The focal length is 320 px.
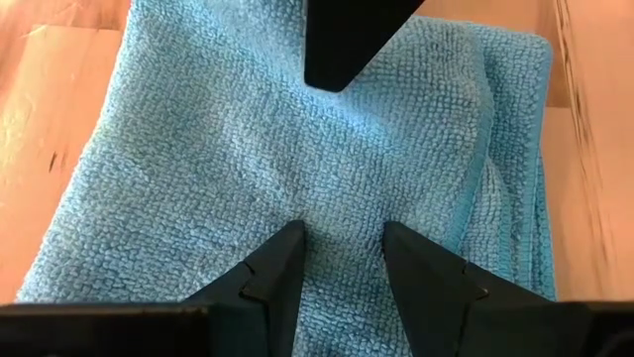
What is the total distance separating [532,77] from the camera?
120 millimetres

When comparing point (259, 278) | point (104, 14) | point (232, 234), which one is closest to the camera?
point (259, 278)

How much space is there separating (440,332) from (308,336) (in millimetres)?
47

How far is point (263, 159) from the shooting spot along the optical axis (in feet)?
0.367

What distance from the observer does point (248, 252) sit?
10.6 centimetres

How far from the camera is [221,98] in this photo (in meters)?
0.118

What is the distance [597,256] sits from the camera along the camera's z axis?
0.380 ft

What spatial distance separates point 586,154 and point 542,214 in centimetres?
3.5

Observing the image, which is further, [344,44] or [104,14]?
[104,14]

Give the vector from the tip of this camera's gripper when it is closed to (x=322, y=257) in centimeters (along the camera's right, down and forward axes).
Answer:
(-0.9, 0.6, -0.4)

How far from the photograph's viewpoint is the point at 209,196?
0.359ft

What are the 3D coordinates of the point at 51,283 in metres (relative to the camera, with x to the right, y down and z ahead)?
(-0.084, 0.032, 0.100)

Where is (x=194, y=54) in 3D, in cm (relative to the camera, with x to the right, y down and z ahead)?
(-4.7, -4.8, 12.1)

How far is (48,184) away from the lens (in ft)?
0.370

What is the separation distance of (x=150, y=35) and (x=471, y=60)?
0.120 metres

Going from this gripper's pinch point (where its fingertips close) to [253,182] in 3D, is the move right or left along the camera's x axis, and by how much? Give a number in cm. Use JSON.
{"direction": "left", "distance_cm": 3.3}

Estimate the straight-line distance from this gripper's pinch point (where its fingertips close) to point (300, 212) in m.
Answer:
0.018

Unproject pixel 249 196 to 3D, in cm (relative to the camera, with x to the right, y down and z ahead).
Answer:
(-2.4, 0.5, 11.0)

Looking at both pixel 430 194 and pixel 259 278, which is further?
pixel 430 194

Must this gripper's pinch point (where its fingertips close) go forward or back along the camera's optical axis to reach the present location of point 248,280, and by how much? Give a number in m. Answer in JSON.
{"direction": "back", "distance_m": 0.045}

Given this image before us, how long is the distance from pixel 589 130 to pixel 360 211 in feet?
0.334

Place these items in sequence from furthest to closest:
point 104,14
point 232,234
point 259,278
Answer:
1. point 104,14
2. point 232,234
3. point 259,278

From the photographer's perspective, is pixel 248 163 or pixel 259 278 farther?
pixel 248 163

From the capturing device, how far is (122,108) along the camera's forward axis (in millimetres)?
114

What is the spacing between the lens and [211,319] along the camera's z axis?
1.36 inches

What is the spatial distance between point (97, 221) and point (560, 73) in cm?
18.6
